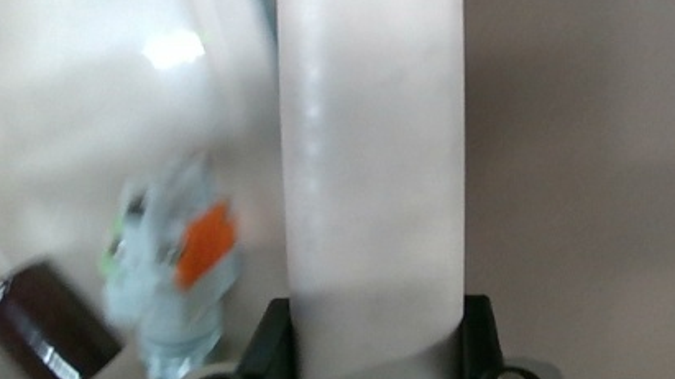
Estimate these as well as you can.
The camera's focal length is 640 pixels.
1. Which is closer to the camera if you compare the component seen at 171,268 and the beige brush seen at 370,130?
The beige brush.
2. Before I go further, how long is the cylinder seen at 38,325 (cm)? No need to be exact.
5cm.
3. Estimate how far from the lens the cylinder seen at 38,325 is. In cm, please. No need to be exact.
25cm.
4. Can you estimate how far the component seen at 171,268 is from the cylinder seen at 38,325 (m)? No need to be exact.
0.08m.
